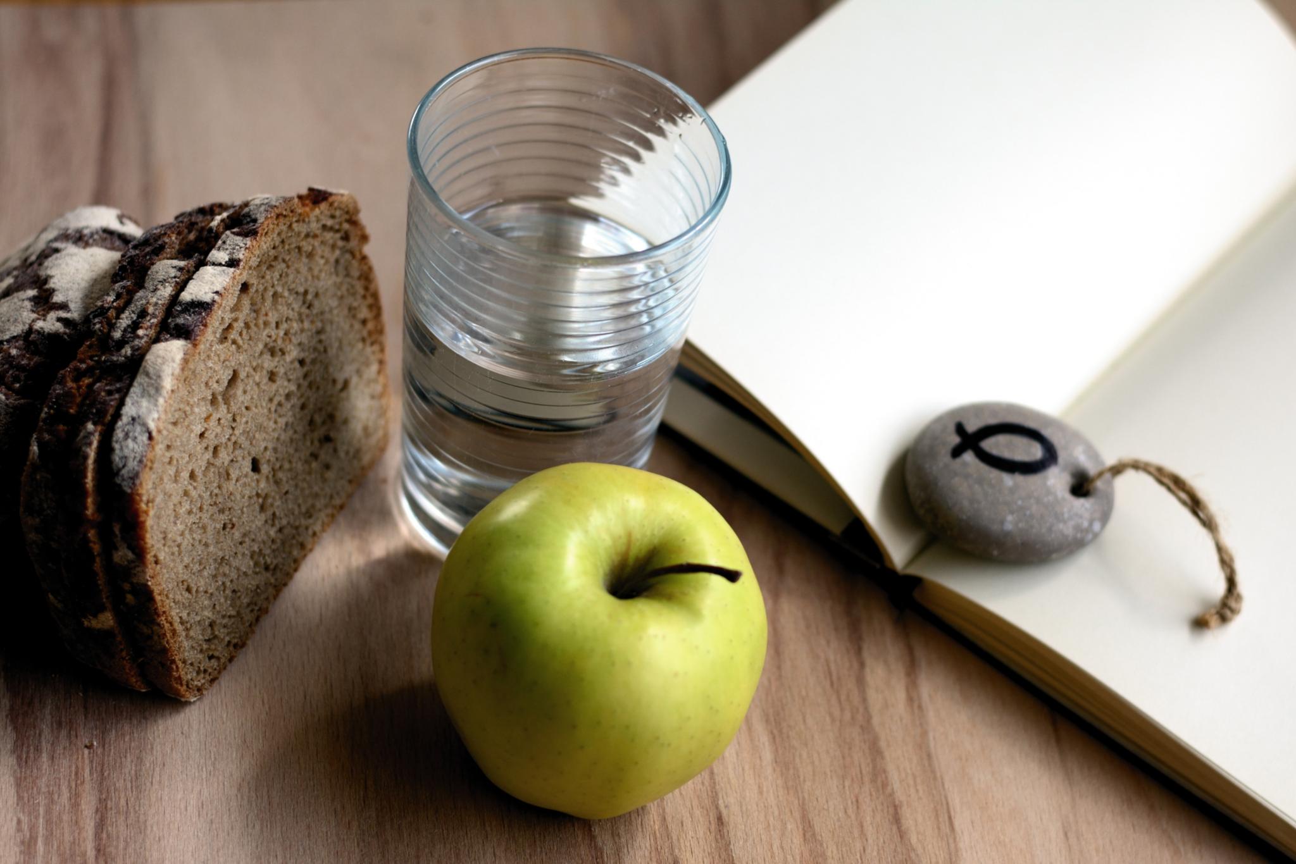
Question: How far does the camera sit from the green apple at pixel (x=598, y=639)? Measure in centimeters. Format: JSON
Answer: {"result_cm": 35.2}

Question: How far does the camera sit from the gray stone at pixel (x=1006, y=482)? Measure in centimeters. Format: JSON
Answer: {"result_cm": 43.7}

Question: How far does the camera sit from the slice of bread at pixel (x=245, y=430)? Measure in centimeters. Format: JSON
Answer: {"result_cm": 39.6}

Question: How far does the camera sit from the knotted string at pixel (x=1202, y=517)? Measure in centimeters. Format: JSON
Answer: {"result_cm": 44.2}

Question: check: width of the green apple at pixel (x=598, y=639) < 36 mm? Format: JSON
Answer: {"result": false}

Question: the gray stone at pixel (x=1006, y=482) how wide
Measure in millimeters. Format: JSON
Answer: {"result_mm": 50}

